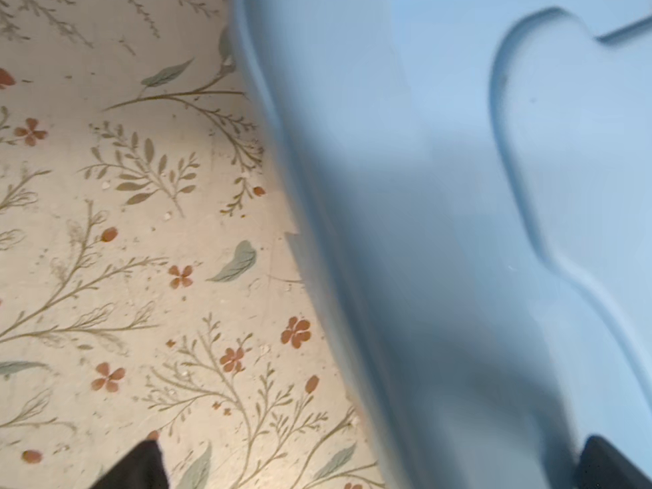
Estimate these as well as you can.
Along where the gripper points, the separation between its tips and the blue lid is six centimetres.
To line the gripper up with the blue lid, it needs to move five centimetres to the right.
